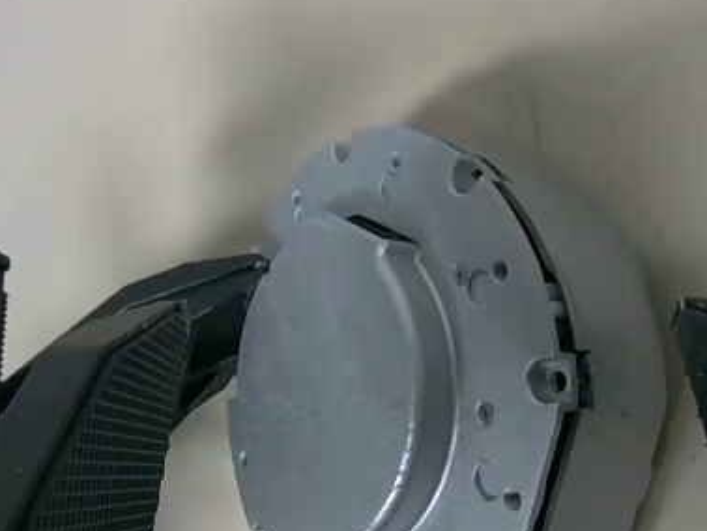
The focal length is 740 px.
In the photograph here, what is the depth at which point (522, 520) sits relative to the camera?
0.099 m

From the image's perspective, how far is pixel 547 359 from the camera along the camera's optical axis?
9.9 centimetres

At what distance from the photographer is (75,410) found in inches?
2.66

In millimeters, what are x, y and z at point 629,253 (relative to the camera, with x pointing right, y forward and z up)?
(45, 120, 2)

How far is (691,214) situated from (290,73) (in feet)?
0.388

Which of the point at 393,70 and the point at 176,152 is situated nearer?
the point at 393,70

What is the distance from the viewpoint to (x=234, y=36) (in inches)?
8.88

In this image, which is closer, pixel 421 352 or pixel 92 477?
pixel 92 477

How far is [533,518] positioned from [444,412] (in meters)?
0.019

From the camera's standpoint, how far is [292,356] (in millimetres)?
137

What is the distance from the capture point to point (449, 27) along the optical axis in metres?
0.154

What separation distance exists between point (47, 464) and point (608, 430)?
0.074 meters

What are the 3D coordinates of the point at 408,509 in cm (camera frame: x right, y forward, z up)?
(0.8, 11.3, -3.7)

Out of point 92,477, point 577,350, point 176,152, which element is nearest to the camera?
point 92,477

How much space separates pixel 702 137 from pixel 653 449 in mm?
49

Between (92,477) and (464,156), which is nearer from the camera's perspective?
(92,477)

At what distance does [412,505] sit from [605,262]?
4.7 centimetres

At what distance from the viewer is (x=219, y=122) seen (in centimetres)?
23.2

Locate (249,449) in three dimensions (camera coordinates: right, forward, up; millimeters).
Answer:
(-21, 148, -36)

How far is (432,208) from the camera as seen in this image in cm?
11.8

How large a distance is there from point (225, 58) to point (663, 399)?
0.553ft

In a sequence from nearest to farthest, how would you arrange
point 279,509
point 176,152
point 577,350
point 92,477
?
1. point 92,477
2. point 577,350
3. point 279,509
4. point 176,152

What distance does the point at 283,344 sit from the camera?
14.0 cm
